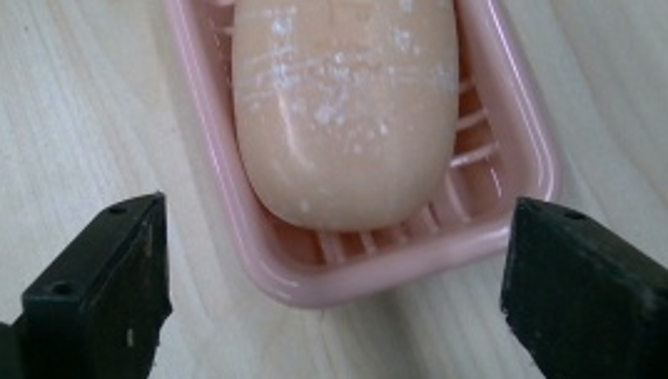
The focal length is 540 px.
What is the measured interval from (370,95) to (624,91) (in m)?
0.093

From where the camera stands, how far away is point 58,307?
0.060 m

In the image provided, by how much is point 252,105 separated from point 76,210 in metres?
0.079

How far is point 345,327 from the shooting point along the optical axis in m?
0.164

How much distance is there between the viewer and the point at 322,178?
0.130 metres

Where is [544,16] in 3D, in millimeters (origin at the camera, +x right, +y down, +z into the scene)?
(67, -55, 180)

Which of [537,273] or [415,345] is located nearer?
[537,273]

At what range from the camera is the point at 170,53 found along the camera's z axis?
0.178 m

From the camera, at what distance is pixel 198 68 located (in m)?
0.142

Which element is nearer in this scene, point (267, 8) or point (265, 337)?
point (267, 8)

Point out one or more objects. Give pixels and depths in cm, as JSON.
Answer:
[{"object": "dish", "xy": [514, 115], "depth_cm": 14.8}, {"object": "soap", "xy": [347, 58], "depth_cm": 13.1}]

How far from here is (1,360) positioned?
2.29 inches

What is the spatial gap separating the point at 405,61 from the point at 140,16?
0.330ft

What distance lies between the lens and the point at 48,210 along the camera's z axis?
0.170 metres

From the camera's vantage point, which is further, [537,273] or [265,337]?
[265,337]

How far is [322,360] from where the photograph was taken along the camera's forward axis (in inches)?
6.39

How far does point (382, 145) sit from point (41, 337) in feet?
0.283

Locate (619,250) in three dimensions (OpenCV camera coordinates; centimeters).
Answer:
(4.0, 0.9, 8.1)
